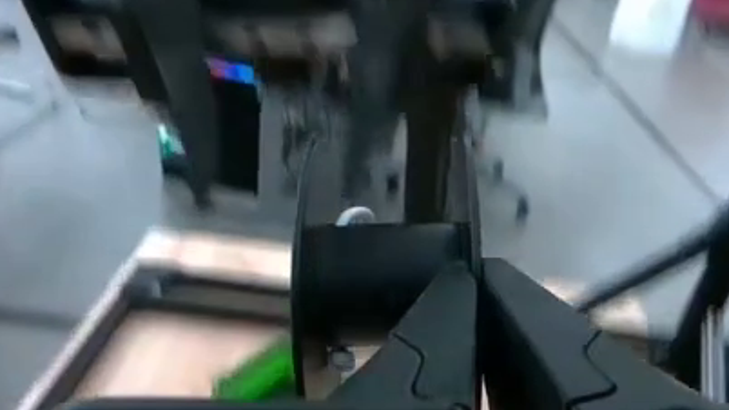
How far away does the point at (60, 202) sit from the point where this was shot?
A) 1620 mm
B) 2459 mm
B
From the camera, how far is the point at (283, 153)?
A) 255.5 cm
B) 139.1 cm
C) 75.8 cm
A
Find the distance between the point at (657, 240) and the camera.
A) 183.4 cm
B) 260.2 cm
B
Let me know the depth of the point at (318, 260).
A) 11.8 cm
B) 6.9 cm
A
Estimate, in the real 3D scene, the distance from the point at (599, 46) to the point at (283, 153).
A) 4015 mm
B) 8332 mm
A
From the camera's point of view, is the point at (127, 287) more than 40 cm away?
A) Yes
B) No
A
